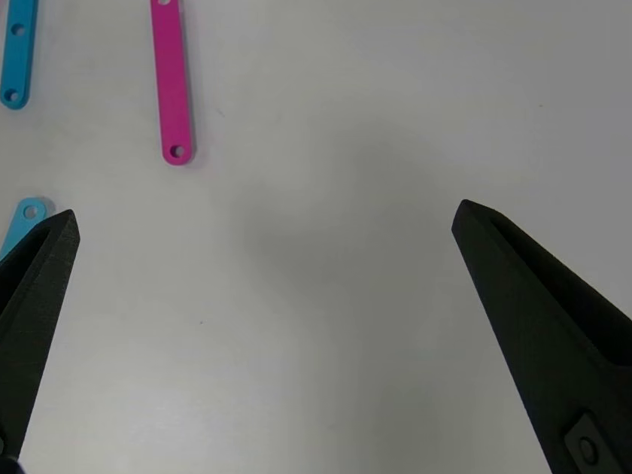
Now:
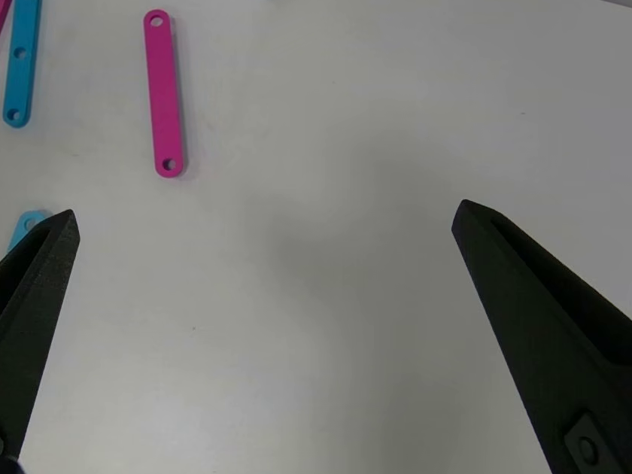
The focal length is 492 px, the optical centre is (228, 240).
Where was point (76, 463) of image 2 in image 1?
[78, 461]
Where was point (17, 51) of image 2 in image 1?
[15, 27]
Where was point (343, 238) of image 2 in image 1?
[356, 230]
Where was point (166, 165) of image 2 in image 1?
[174, 152]
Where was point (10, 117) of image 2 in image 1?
[7, 98]
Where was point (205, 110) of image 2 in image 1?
[213, 95]
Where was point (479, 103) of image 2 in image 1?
[497, 94]
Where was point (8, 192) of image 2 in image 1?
[5, 177]
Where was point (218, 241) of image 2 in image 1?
[227, 232]
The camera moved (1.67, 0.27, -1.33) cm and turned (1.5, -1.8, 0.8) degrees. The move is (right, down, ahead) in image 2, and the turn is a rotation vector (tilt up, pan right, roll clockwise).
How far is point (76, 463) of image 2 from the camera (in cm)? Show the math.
In image 1: (78, 461)
Lens distortion: small
With the camera's turn undone = (78, 461) rotated by (-1.5, 1.8, -0.8) degrees = (96, 477)
Shift in x = 96 - 76 = 20 px
Pixels from centre = 96 - 228 = -132 px
Depth = (focal length × move right - pixels from centre × move ahead) / shift = (492 × 1.67 - (-132) × (-1.33)) / 20 = (821.64 - 175.56) / 20 = 646.08 / 20 = 32.3 cm
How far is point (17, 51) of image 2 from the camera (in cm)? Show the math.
In image 1: (15, 27)
Lens distortion: small
With the camera's turn undone = (15, 27) rotated by (-1.5, 1.8, -0.8) degrees = (32, 48)
Shift in x = 32 - 17 = 15 px
Pixels from centre = 32 - 228 = -196 px
Depth = (focal length × move right - pixels from centre × move ahead) / shift = (492 × 1.67 - (-196) × (-1.33)) / 15 = (821.64 - 260.68) / 15 = 560.96 / 15 = 37.4 cm
